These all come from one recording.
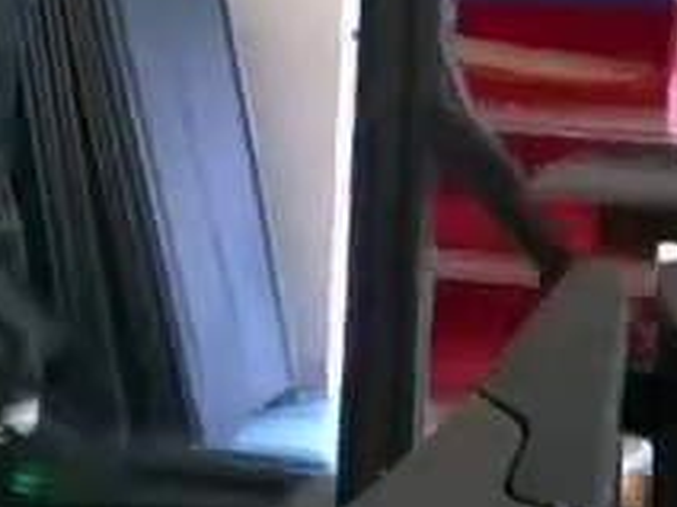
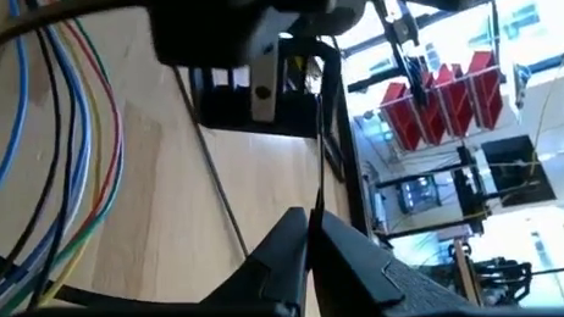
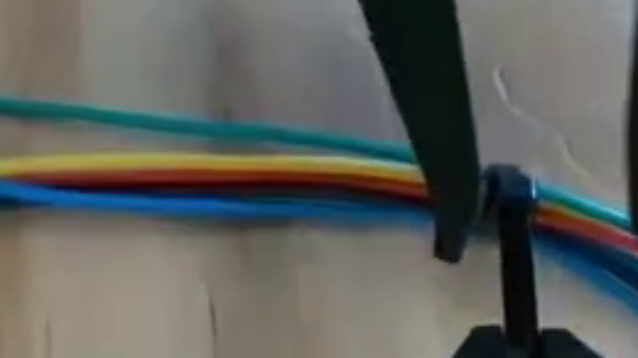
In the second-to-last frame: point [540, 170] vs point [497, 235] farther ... Point [497, 235]
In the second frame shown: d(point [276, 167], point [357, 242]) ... 1.0 ft
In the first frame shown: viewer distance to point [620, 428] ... 0.2 ft
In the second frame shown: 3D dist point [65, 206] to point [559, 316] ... 0.6 ft
